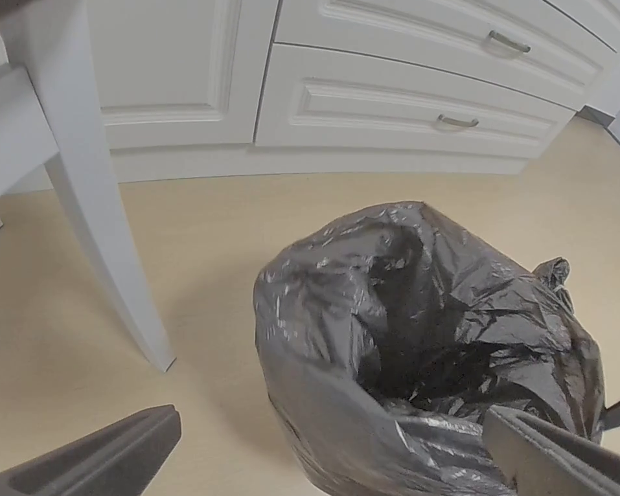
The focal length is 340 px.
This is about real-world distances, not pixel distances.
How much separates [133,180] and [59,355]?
1.019 ft

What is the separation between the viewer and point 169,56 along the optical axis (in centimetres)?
37.9

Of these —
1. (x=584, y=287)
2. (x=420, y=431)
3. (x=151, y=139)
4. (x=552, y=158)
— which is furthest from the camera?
(x=552, y=158)

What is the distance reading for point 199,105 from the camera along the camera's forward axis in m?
0.46

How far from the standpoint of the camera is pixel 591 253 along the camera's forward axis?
0.79 metres

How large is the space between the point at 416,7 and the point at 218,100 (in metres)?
0.31

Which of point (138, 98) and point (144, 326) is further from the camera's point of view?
point (138, 98)

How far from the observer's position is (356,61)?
0.46m

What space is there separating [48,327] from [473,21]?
0.76 m

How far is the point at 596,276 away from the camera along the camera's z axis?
74.3cm

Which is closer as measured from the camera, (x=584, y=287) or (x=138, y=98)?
(x=138, y=98)

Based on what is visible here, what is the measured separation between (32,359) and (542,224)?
1103 mm

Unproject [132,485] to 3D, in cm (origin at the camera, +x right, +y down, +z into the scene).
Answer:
(-4.5, 5.9, 6.7)

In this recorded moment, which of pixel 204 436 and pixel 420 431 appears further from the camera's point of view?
pixel 204 436

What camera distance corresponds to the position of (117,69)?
36.9 centimetres

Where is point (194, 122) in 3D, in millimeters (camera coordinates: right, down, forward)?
(-174, -187, 475)

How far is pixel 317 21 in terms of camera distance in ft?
1.28

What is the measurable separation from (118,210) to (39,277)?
0.38m

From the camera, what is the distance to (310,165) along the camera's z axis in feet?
2.10

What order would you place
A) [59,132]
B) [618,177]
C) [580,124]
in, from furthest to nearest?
[580,124]
[618,177]
[59,132]

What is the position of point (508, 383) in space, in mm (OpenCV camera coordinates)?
(161, 112, 236)

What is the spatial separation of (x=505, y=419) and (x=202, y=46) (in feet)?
1.55

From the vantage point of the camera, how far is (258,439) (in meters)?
0.37
